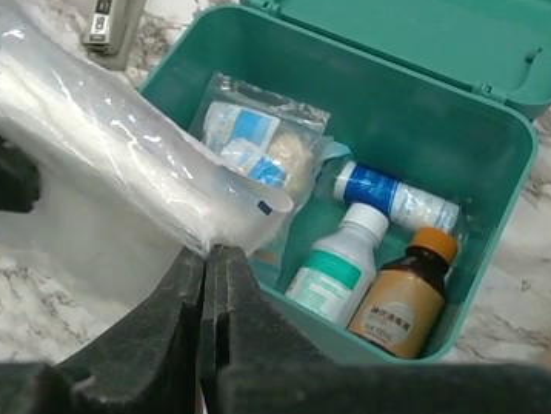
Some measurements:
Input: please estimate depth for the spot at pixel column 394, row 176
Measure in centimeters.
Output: 43.1
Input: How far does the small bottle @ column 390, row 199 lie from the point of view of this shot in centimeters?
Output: 41.7
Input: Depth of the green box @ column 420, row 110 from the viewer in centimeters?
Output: 36.9
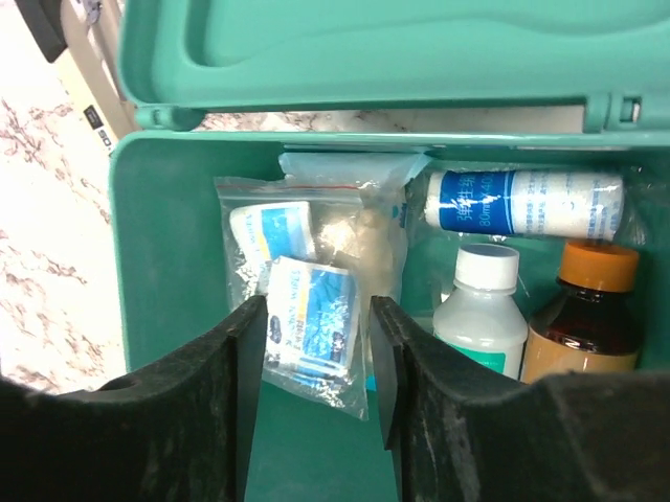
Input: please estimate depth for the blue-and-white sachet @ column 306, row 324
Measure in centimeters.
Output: 20.7
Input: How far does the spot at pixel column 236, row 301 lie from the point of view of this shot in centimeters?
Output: 22.9
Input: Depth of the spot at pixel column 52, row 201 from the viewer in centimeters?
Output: 41.0
